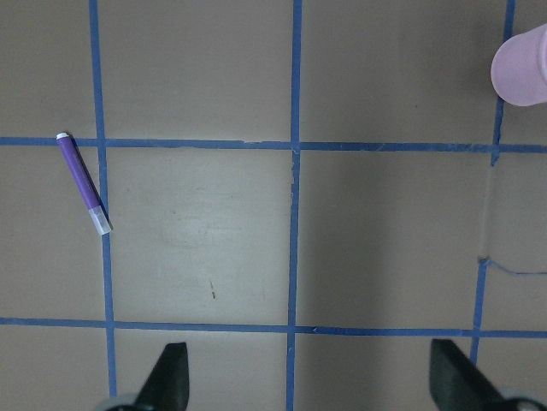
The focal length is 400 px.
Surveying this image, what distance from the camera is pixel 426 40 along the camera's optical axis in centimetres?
46.5

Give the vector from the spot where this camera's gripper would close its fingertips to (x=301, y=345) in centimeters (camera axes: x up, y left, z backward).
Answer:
(-12.7, -2.2, -36.9)

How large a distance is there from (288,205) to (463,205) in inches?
8.58

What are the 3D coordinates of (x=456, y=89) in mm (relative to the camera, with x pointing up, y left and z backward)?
(140, -216, -472)

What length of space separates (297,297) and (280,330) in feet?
0.170

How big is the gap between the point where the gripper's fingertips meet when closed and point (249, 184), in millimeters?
352

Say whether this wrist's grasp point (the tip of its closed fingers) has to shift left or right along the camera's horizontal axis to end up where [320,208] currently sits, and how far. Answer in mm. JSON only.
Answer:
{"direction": "right", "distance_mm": 45}

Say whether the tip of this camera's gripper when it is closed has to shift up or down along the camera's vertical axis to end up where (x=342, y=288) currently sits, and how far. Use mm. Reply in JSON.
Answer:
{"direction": "down", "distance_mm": 48}

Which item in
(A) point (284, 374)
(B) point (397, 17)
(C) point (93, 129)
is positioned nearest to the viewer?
(B) point (397, 17)

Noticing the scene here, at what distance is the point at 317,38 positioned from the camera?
18.47 inches

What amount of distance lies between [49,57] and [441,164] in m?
0.497

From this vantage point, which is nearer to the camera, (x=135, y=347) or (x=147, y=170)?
(x=147, y=170)

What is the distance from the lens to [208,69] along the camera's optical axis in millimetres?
478

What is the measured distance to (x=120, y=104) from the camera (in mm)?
488

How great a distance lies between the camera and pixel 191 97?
0.484 metres

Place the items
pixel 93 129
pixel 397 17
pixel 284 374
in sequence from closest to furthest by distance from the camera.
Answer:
pixel 397 17 < pixel 93 129 < pixel 284 374

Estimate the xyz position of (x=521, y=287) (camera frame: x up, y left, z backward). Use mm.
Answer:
(-103, -316, -507)

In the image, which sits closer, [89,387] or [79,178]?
[79,178]

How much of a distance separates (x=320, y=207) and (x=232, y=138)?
0.458 ft

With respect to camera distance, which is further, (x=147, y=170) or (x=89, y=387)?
(x=89, y=387)

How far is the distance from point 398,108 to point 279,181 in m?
0.169

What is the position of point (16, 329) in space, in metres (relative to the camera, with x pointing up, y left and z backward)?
(-0.167, 0.354, -0.539)

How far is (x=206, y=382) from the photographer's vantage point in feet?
1.780

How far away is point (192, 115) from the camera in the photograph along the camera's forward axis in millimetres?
487

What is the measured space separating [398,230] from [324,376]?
220mm

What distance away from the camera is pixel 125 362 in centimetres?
54.2

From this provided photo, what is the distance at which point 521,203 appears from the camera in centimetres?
49.1
